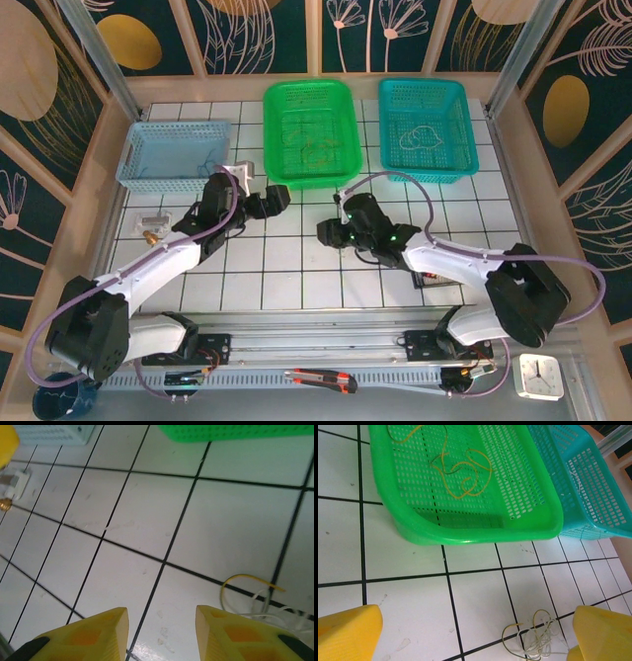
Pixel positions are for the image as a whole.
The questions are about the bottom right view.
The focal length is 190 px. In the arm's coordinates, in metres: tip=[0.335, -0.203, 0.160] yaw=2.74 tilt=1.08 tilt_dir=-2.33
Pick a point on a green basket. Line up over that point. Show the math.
Green basket: pixel (480, 530)
Where the gripper would land: (398, 634)
Error right in the image ≈ 0.038 m
Error up in the image ≈ 0.090 m
Image right, in the arm's axes = (cos(yaw), sin(yaw)) = (cos(2.74), sin(2.74)) = (-0.920, 0.391)
Image up, in the arm's axes = (-sin(yaw), cos(yaw)) = (-0.391, -0.920)
Move = error right * image right + error up * image up = 0.038 * (-0.920, 0.391) + 0.090 * (-0.391, -0.920) = (-0.070, -0.068) m
New position = tip + move = (0.335, -0.203) + (-0.070, -0.068) = (0.265, -0.271) m
Distance to move = sqrt((-0.070)^2 + (-0.068)^2) = 0.098 m
Lined up before moving (within 0.02 m)? 0.098 >= 0.02, so no
